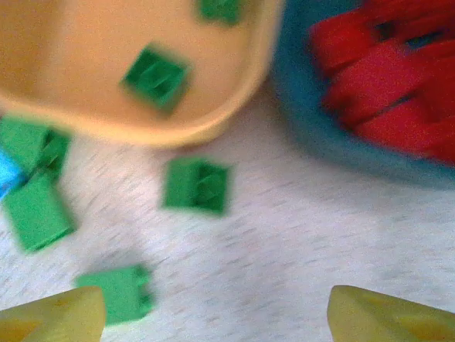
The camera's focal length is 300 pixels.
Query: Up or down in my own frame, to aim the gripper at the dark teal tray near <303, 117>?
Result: To aim directly at the dark teal tray near <303, 117>, the end effector must shift, in its own frame, up.
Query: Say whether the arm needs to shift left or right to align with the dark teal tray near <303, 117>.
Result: Right, that's it.
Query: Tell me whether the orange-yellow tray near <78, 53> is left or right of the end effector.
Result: My answer: left.
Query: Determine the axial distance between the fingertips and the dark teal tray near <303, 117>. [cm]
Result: Something like 6.9 cm.
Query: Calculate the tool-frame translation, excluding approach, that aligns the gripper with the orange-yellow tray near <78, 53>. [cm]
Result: The gripper should go 9.7 cm to the left and 6.4 cm up.
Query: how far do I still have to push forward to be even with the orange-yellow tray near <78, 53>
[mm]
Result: Still 166 mm.
